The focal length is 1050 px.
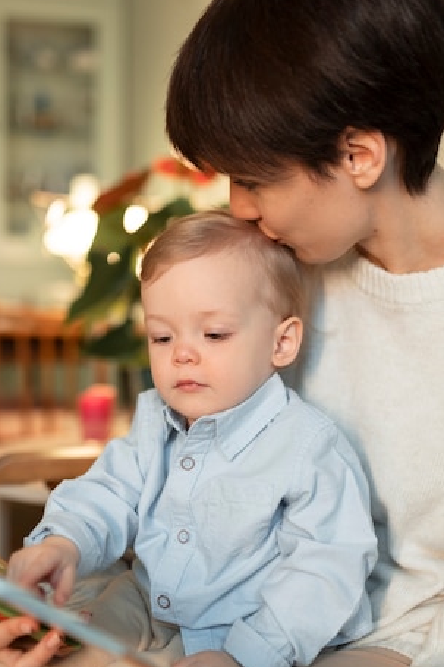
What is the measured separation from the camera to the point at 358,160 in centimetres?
106

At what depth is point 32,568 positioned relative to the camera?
1013mm

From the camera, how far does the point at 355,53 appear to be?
98cm

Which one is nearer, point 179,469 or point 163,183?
point 179,469

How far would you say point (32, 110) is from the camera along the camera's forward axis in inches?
196

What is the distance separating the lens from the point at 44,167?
4988mm

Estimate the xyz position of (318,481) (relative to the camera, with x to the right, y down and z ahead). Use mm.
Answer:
(100, 153, 1081)

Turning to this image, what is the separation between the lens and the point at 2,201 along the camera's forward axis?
4.86 metres

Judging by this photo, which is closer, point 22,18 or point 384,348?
point 384,348

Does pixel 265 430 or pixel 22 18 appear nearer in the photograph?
pixel 265 430

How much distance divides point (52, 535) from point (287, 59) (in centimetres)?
54

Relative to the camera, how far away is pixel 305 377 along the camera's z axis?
1.28 m

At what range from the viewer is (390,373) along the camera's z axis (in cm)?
118

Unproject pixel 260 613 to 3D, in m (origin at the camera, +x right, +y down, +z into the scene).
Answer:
(0.04, 0.28, 1.03)

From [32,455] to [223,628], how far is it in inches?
25.0

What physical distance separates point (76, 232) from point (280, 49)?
74.1 inches

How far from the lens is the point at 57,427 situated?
10.7 ft

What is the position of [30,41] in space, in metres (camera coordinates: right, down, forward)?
(-0.90, -1.36, 4.93)

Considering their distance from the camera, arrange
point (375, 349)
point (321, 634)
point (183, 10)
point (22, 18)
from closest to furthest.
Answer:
1. point (321, 634)
2. point (375, 349)
3. point (183, 10)
4. point (22, 18)

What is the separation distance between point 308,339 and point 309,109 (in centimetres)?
37

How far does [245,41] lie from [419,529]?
54 cm

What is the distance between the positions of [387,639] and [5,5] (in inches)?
168

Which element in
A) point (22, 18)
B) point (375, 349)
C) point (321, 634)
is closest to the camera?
point (321, 634)
